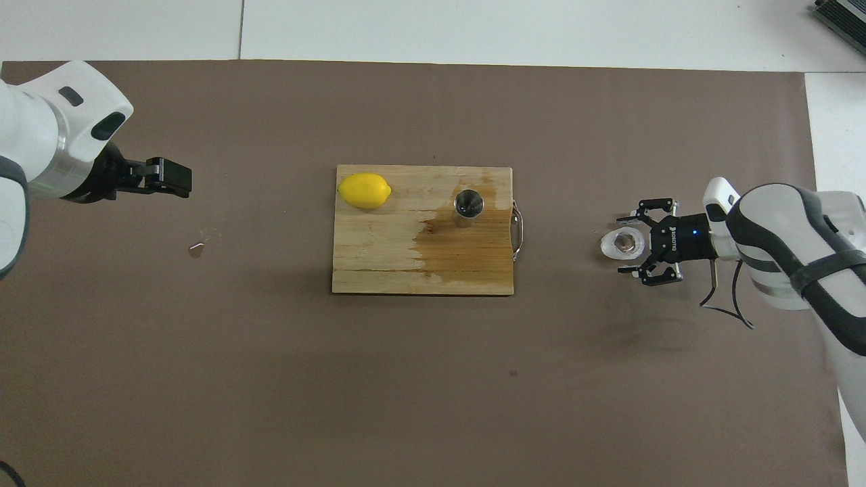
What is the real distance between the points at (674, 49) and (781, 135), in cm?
27.2
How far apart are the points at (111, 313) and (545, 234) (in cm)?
82.1
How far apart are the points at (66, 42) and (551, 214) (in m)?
1.034
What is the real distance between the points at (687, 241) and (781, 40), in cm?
55.5
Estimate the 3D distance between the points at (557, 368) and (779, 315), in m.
0.426
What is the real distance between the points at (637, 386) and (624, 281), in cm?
19.4
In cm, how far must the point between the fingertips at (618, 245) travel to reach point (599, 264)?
5.0
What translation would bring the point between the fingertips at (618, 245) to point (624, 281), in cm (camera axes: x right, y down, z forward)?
1.5, 6.8, 1.1
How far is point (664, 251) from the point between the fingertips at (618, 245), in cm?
8.9
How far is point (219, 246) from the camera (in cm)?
87.1
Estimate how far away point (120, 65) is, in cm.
92.7
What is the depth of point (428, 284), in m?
0.852
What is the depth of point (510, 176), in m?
0.889
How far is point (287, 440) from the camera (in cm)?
82.6
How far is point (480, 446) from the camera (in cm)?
83.2
